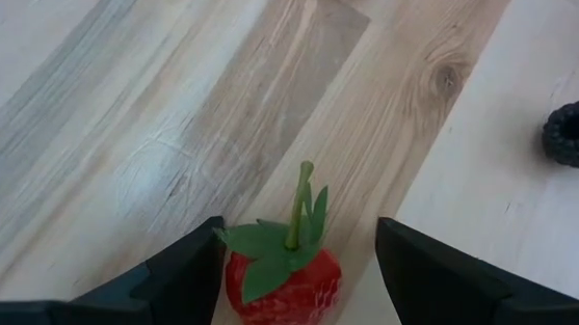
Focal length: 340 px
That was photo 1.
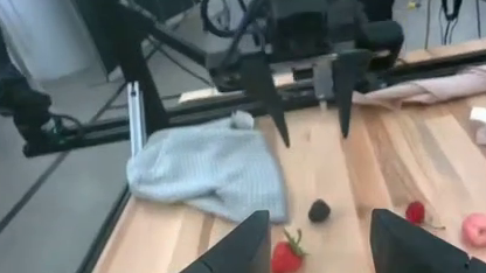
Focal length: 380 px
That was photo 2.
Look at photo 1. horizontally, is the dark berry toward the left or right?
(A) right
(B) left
(A) right
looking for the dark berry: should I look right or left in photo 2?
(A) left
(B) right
(B) right
